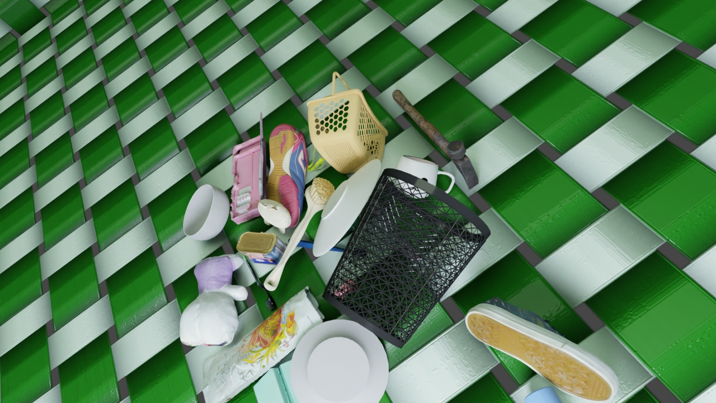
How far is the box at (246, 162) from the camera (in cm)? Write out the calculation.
Edge pixels: (261, 113), (258, 216)
Physical size ≈ 24.8 cm
Size in pixels = √((261 − 258)² + (216 − 113)²) = 103 px
Focal length ≈ 510 px
Depth = focal length × physical size ÷ size in pixels = 510 × 24.8 ÷ 103 = 122.8 cm
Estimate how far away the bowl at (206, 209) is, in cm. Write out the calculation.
Edge pixels: (206, 184), (206, 240)
Physical size ≈ 13.3 cm
Size in pixels = 240 − 184 = 56 px
Depth = focal length × physical size ÷ size in pixels = 510 × 13.3 ÷ 56 = 121.1 cm
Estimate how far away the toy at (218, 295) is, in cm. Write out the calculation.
Edge pixels: (228, 254), (203, 345)
Physical size ≈ 19.8 cm
Size in pixels = √((228 − 203)² + (345 − 254)²) = 94 px
Depth = focal length × physical size ÷ size in pixels = 510 × 19.8 ÷ 94 = 107.4 cm
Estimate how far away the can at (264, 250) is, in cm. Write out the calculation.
Edge pixels: (236, 244), (285, 249)
Physical size ≈ 10.6 cm
Size in pixels = √((285 − 236)² + (249 − 244)²) = 49 px
Depth = focal length × physical size ÷ size in pixels = 510 × 10.6 ÷ 49 = 110.3 cm
